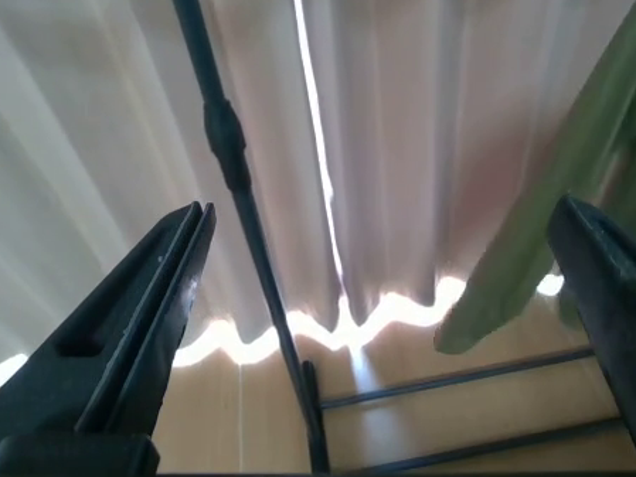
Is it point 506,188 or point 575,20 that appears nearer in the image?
point 575,20

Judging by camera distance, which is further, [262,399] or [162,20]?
[262,399]

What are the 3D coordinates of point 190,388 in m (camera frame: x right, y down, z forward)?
(-0.299, 0.353, 1.114)

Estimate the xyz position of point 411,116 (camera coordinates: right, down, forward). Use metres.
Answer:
(0.155, -0.203, 0.764)

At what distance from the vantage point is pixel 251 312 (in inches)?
43.48

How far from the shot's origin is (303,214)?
0.908 m

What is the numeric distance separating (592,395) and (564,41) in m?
0.722

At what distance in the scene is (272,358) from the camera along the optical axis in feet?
3.738

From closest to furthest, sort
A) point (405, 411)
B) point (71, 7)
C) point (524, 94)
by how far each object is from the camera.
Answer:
point (71, 7) < point (524, 94) < point (405, 411)

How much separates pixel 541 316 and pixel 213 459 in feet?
2.707

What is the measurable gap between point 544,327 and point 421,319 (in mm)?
293

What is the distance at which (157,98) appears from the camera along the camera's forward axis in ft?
2.310

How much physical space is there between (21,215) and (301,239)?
50.3 cm

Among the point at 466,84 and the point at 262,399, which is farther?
the point at 262,399

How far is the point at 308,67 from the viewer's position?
0.681m

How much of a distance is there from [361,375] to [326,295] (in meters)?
0.205

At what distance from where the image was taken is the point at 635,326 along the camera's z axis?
9.3 cm

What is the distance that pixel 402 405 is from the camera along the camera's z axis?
3.312 ft

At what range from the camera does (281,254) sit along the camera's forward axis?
3.350 feet

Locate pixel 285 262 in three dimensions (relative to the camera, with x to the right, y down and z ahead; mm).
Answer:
(-72, 52, 1037)

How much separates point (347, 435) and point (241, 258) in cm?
43.6

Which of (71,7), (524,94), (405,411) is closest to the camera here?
(71,7)

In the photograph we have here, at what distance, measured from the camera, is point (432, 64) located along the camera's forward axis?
0.696 m
